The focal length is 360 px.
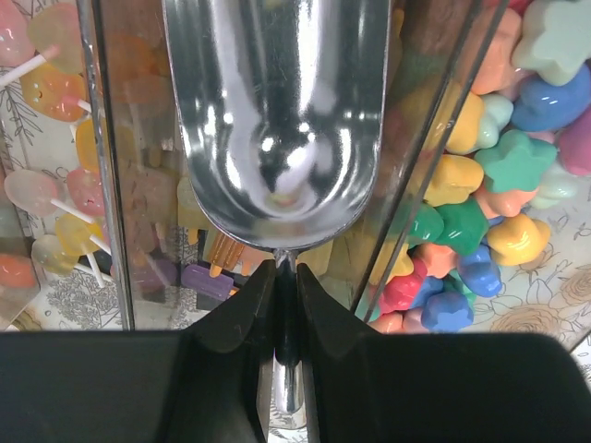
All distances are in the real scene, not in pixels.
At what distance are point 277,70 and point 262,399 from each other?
89mm

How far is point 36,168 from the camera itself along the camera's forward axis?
162 mm

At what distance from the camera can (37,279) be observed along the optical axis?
0.674ft

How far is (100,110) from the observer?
0.086 meters

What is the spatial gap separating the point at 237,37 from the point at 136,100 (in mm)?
34

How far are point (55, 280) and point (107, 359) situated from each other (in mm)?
209

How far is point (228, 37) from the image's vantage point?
0.332 feet

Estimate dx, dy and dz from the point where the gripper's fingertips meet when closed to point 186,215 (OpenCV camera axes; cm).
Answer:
(-4.6, -2.2, 2.1)

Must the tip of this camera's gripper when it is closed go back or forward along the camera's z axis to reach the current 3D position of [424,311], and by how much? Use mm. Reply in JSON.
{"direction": "forward", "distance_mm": 24}

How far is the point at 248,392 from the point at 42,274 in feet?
0.635

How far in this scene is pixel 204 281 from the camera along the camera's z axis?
20.0 cm

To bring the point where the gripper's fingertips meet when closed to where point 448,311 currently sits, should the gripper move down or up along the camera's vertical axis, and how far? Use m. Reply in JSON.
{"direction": "down", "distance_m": 0.021}

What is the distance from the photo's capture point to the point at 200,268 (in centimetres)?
19.5

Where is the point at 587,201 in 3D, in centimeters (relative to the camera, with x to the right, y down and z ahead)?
(13.5, -1.1, 16.2)

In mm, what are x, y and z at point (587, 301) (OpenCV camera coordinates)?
(163, 42, 195)

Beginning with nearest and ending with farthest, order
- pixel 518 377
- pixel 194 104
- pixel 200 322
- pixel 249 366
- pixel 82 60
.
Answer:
1. pixel 518 377
2. pixel 249 366
3. pixel 200 322
4. pixel 194 104
5. pixel 82 60

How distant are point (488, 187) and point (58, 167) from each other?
17.9 cm

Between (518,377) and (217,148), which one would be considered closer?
(518,377)

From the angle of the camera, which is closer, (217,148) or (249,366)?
(249,366)

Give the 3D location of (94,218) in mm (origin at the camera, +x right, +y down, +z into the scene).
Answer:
(-94, -3, 175)

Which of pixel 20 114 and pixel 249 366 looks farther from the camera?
pixel 20 114

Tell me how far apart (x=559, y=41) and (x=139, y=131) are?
12.5 cm

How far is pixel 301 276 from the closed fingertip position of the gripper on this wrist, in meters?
0.027

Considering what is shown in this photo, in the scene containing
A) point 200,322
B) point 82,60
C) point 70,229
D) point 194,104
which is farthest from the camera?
point 70,229

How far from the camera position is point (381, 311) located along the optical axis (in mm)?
176

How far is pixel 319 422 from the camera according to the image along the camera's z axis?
69 mm

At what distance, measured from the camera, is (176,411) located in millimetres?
35
